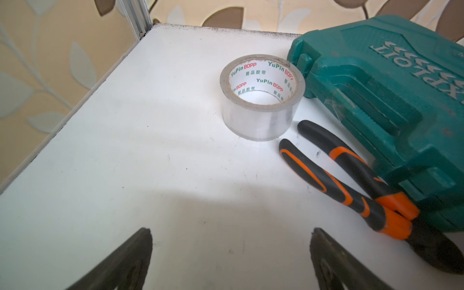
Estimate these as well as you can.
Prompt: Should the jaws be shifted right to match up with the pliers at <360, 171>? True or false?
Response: True

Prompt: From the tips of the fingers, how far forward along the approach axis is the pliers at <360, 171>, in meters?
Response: 0.064 m

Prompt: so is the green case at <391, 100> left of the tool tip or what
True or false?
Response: False

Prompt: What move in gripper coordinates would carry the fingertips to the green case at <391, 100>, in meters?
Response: 0.162 m right, then 0.051 m up, then 0.102 m forward

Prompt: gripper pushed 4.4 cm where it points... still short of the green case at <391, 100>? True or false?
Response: True

